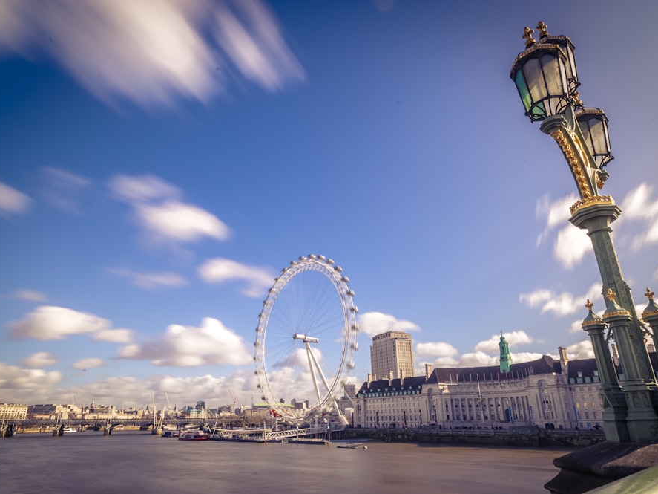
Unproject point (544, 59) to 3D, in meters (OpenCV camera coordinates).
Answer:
(7.03, -6.11, 13.58)

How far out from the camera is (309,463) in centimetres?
5946

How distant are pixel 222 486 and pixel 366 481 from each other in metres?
13.5

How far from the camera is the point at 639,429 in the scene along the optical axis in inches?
429

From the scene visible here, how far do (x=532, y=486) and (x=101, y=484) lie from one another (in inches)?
1581

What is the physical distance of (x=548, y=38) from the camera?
13924 mm

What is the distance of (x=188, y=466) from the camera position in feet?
192

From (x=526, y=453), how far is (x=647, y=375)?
225 ft

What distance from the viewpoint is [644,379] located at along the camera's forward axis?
11.4 m

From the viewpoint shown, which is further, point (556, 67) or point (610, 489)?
point (556, 67)

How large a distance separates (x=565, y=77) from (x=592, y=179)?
3.48 metres

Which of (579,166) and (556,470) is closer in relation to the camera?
(579,166)

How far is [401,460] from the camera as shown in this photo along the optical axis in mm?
60947

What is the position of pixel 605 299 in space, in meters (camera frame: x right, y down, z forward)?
(8.28, 1.58, 12.45)

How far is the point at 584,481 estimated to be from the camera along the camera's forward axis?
9.40 m

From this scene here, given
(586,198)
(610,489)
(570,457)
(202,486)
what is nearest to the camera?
(610,489)

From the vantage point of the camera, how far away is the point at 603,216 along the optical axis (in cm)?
1287

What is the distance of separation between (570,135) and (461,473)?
4086 cm

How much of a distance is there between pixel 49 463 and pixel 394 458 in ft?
177

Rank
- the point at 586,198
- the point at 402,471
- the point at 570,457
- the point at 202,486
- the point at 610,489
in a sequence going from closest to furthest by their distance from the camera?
1. the point at 610,489
2. the point at 570,457
3. the point at 586,198
4. the point at 202,486
5. the point at 402,471

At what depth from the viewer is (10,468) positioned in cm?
5873

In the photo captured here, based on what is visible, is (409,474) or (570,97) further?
(409,474)

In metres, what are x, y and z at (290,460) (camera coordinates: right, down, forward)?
(-6.05, 33.30, 64.24)
